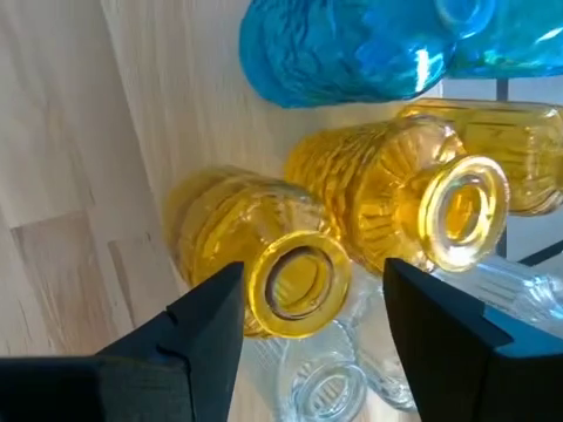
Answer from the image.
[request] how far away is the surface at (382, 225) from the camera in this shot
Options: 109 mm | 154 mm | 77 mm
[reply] 154 mm
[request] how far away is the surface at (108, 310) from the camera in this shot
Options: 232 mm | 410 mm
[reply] 232 mm
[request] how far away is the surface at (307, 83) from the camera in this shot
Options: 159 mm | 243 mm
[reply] 159 mm
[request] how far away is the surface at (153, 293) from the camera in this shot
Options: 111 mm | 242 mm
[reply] 242 mm
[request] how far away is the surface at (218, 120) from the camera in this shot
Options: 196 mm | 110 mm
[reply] 196 mm
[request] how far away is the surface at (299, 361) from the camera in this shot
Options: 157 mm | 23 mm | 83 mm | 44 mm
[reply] 157 mm
